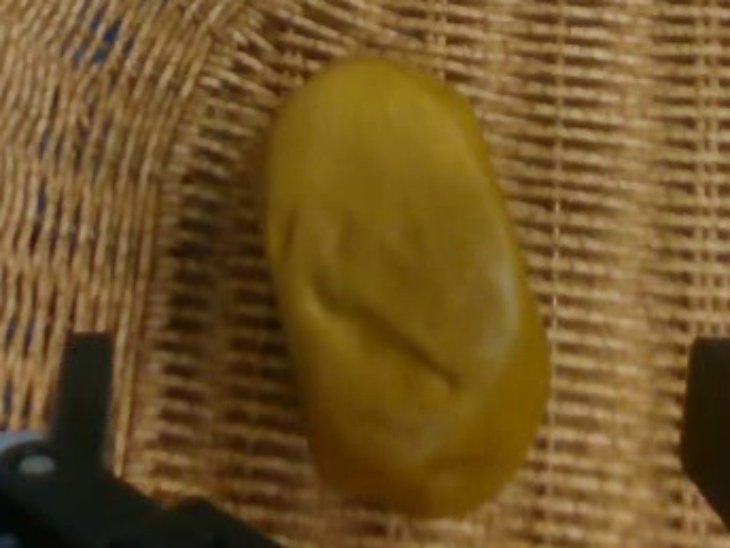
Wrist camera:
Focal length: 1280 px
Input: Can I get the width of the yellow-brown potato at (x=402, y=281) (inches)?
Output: The yellow-brown potato at (x=402, y=281): about 1.8 inches.
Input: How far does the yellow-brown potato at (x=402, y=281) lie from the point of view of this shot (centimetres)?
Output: Estimated at 23.4 centimetres.
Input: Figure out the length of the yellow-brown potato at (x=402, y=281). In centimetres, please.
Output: Roughly 8.8 centimetres.
